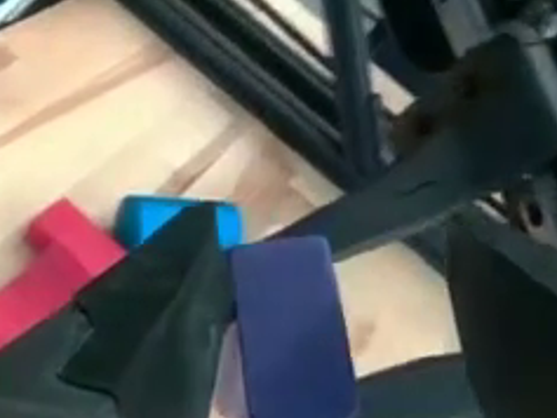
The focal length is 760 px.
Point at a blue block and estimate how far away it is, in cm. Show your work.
Location: (290, 315)
Edges: (241, 343), (344, 330)
Span in the image = sqrt((344 - 241)**2 + (343 - 330)**2) = 104 px
True span ~ 1.4 cm
Distance = focal length * true span / span in the image = 760 * 1.4 / 104 = 10.2 cm
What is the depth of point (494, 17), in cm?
19.1
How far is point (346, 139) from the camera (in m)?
0.50
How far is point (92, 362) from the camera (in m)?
0.06
